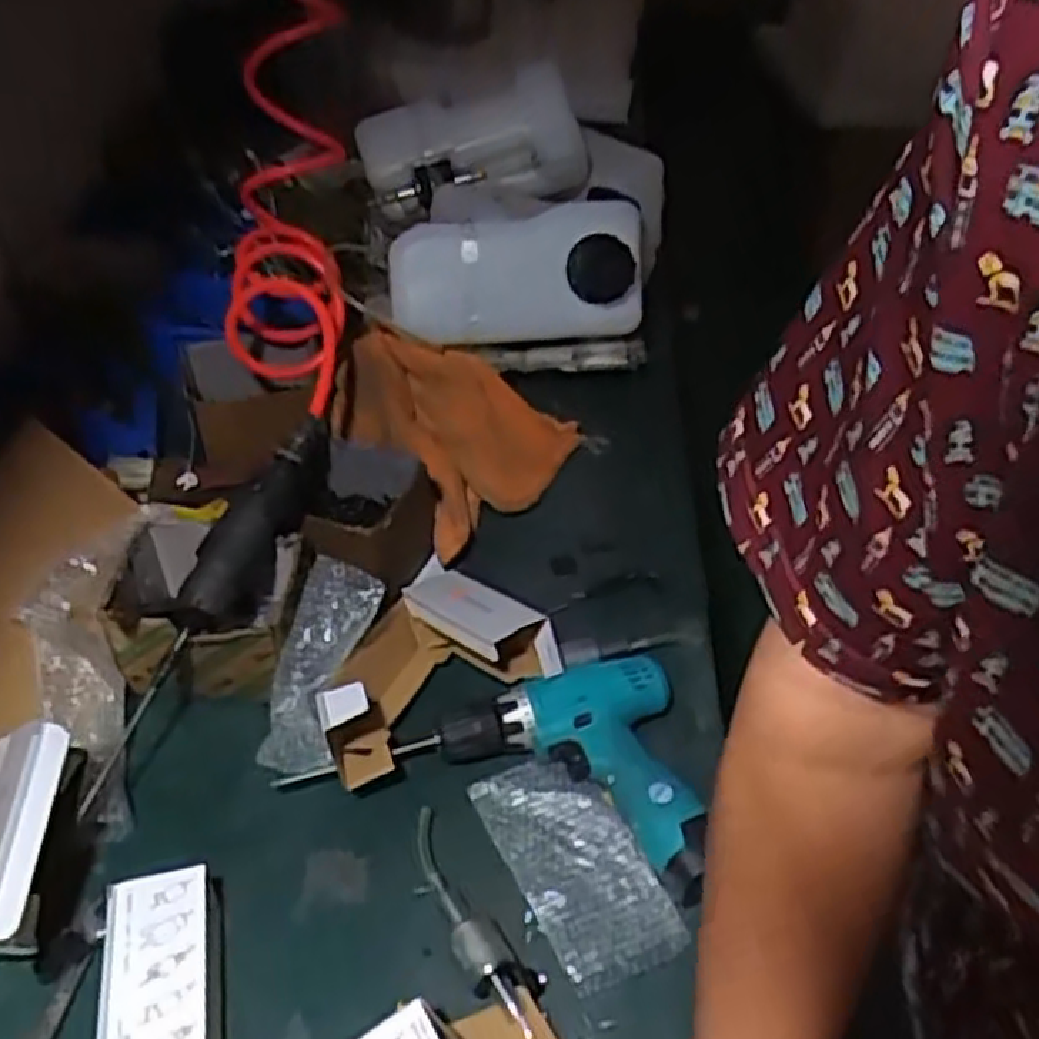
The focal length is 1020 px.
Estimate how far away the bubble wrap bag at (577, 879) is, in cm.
72.4
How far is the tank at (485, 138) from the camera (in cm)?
122.7
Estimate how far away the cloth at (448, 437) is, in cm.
101.8
